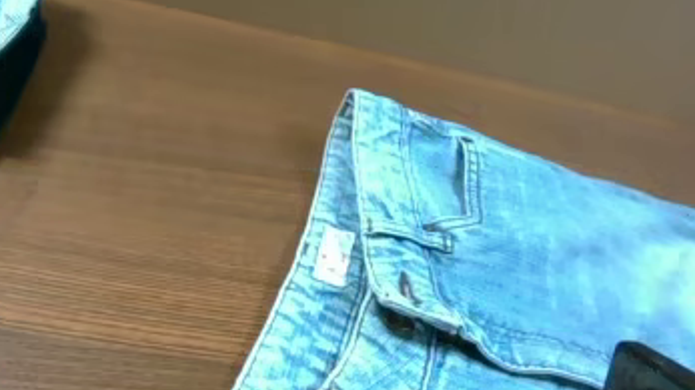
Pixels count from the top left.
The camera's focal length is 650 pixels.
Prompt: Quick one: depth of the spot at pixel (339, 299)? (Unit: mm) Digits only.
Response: 320

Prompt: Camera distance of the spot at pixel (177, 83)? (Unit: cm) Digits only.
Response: 47.1

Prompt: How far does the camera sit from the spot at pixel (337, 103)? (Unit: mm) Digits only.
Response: 522

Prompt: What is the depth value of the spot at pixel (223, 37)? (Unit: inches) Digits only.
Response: 21.8

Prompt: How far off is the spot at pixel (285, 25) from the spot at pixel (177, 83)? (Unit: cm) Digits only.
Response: 16.2

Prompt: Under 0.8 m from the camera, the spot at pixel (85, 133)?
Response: Yes.

